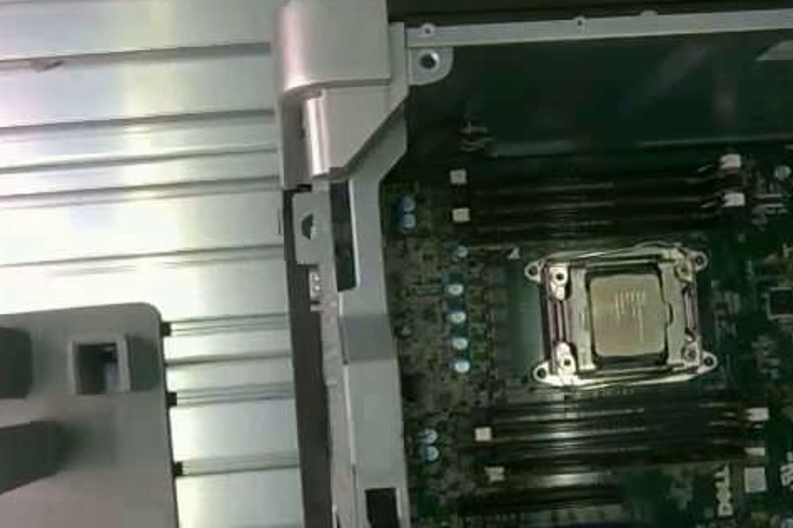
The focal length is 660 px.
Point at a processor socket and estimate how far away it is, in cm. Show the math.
Location: (620, 306)
Edges: (544, 320), (696, 311)
Apparent span = √((696 − 544)² + (320 − 311)²) = 152 px
Real span ≈ 8.4 cm
Distance = focal length × real span / apparent span = 660 × 8.4 / 152 = 36.5 cm
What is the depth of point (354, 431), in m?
0.21
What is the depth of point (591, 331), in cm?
35.4
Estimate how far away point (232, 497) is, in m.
0.37
